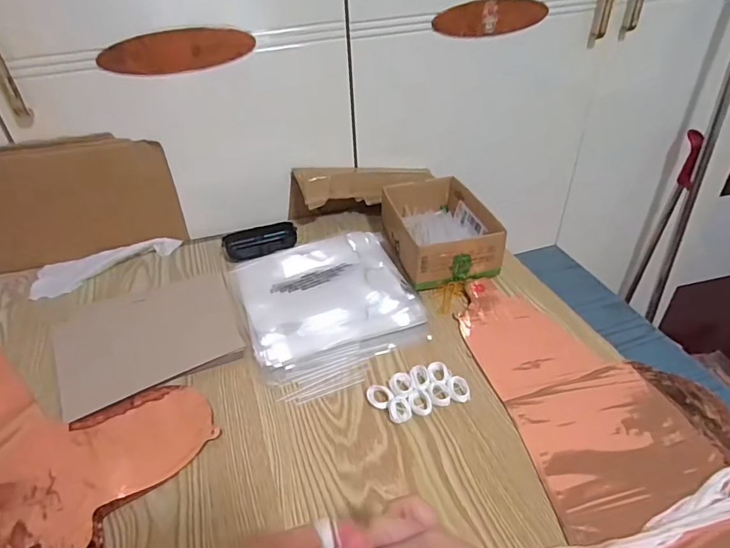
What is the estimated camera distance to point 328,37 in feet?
2.243

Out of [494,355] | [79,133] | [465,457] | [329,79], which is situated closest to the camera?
[465,457]

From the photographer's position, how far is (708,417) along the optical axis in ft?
1.601

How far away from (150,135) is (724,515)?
76.9cm

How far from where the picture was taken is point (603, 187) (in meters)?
1.160

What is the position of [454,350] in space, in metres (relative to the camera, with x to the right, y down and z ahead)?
(0.105, 0.089, 0.548)

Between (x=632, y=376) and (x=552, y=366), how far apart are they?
7.7 cm

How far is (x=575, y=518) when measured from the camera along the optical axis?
39.4cm

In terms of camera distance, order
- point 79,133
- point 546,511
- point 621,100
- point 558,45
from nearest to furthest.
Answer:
point 546,511
point 79,133
point 558,45
point 621,100

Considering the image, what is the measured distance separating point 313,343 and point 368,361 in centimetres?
7.1

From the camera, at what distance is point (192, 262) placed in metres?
0.712

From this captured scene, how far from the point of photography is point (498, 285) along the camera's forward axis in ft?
2.084

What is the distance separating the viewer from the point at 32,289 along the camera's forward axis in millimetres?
650

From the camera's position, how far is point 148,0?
64.9 cm

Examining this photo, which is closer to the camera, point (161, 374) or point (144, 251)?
point (161, 374)

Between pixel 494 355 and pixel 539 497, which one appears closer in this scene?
pixel 539 497

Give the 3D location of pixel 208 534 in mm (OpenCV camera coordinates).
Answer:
(-132, 219, 394)

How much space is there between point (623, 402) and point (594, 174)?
854 millimetres

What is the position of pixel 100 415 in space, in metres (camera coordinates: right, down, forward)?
(-0.284, 0.151, 0.502)

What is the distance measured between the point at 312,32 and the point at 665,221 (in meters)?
0.906

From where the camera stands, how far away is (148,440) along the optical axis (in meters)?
0.468

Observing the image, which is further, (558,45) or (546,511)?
(558,45)

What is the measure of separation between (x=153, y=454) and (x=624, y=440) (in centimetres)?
45.1
